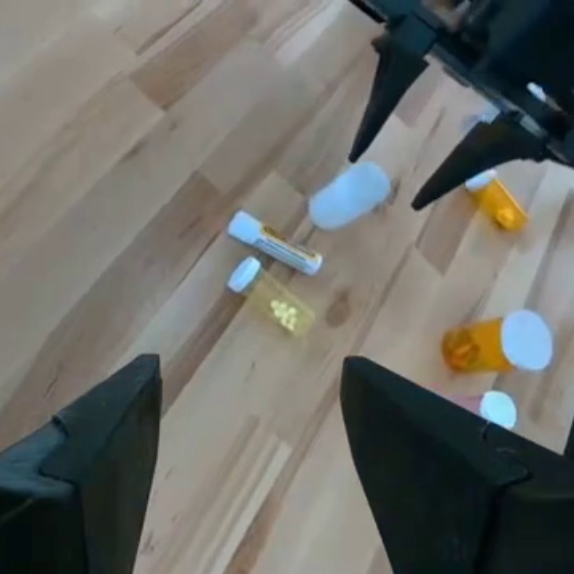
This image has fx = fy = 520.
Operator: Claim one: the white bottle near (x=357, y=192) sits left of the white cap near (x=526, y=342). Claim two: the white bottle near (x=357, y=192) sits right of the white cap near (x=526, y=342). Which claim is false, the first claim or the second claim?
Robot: the second claim
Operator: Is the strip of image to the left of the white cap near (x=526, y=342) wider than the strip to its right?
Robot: yes
